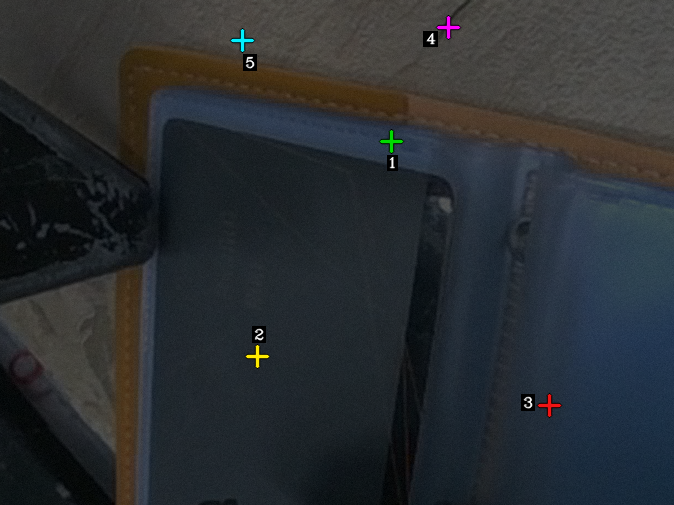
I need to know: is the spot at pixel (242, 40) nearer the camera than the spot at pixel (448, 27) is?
no

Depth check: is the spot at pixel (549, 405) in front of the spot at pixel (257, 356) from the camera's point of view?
yes

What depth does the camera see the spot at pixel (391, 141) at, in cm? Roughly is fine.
14 cm

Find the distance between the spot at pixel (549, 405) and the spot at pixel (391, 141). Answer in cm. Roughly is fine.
4 cm

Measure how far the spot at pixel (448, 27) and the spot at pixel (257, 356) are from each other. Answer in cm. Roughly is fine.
6 cm

